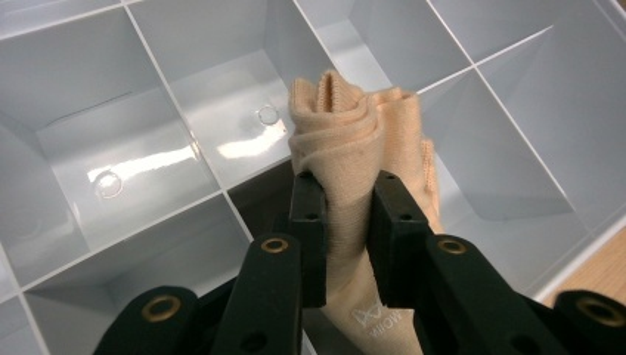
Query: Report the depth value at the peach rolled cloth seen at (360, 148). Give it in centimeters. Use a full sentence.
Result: The camera is separated from the peach rolled cloth seen at (360, 148) by 8.7 cm.
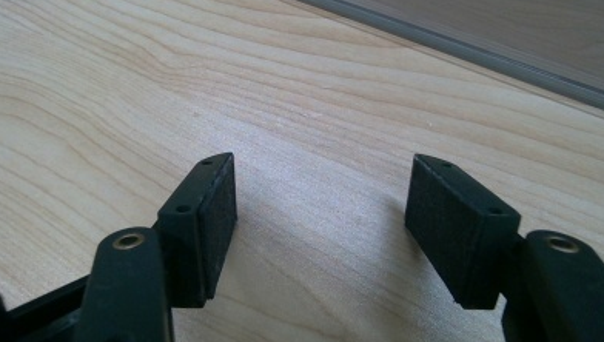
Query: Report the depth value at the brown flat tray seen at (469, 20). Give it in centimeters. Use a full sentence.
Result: The camera is separated from the brown flat tray seen at (469, 20) by 15.3 cm.
